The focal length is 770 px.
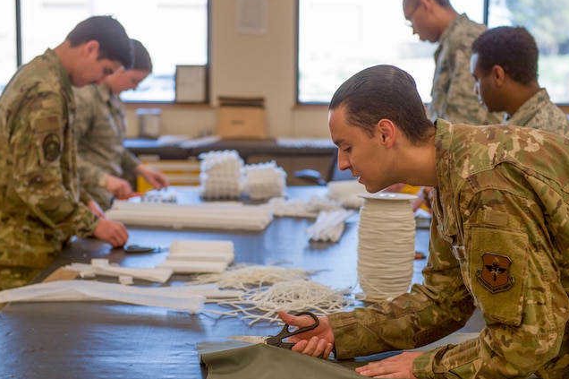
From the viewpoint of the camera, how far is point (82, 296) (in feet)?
6.80

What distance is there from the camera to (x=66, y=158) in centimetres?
279

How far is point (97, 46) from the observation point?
2.74m

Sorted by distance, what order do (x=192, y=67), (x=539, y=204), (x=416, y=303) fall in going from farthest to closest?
(x=192, y=67)
(x=416, y=303)
(x=539, y=204)

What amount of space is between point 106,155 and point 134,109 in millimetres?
1990

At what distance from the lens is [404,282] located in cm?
210

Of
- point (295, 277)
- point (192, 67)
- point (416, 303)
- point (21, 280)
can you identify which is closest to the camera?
point (416, 303)

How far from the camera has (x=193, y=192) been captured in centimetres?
402

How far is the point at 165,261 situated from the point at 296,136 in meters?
3.64

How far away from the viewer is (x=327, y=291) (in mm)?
2119

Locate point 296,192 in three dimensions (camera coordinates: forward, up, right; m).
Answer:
(4.08, -0.01, 0.06)

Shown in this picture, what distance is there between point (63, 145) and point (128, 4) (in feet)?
11.4

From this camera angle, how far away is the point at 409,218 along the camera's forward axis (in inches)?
81.9

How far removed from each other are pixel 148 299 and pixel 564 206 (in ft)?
3.77

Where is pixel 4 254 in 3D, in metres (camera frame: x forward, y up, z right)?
(2.69, -0.23, -0.98)

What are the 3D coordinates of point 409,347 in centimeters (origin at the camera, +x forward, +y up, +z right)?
(165, -34, 27)

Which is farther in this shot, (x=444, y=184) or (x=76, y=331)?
(x=76, y=331)

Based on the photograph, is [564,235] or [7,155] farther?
[7,155]

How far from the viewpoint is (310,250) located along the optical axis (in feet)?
8.98

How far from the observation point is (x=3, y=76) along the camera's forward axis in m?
6.04

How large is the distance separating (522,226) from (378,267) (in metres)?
0.83

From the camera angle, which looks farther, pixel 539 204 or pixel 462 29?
pixel 462 29

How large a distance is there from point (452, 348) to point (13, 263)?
1.77 metres
